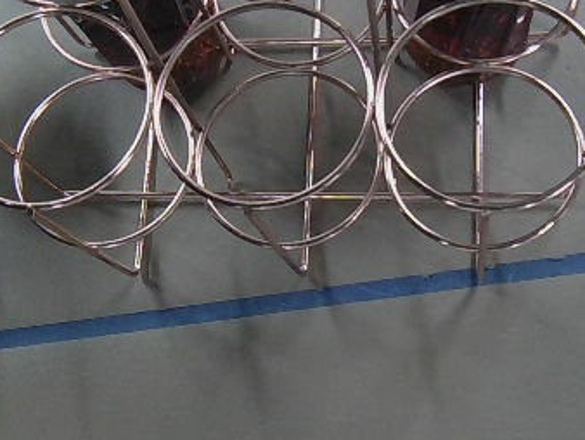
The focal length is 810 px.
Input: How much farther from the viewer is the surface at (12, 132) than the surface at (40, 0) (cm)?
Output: The surface at (12, 132) sits 10.5 cm further back.
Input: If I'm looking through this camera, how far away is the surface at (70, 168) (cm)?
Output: It's 45.1 cm away.
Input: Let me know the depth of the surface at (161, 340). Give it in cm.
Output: 41.4 cm from the camera.
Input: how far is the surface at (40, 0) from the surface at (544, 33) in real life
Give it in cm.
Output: Around 24.8 cm, point to point.
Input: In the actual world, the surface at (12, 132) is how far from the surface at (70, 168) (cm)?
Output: About 4.2 cm apart.
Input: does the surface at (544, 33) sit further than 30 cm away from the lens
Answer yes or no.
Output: yes
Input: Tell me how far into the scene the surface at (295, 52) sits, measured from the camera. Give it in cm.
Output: Looks like 44.8 cm.
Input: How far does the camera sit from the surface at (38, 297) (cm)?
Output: Maybe 43.3 cm.
